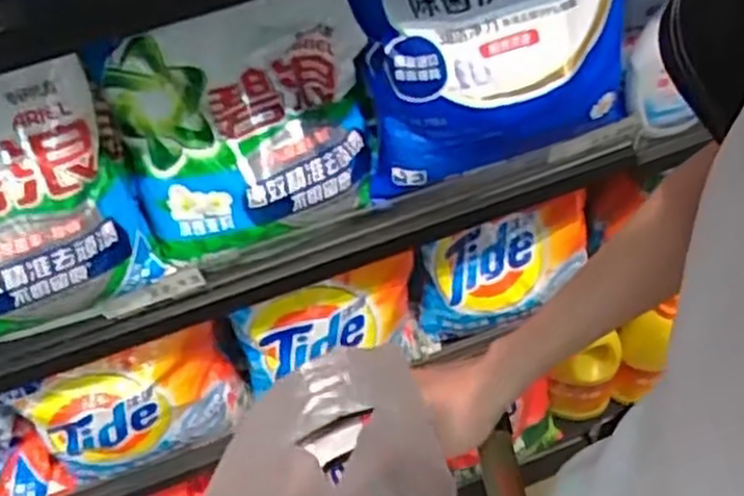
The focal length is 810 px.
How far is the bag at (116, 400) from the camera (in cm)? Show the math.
Endpoints: (42, 440), (237, 371)
True span ≈ 22.6 cm
Span in the image = √((237 − 42)² + (440 − 371)²) = 207 px
Depth = focal length × true span / span in the image = 810 × 22.6 / 207 = 88.4 cm
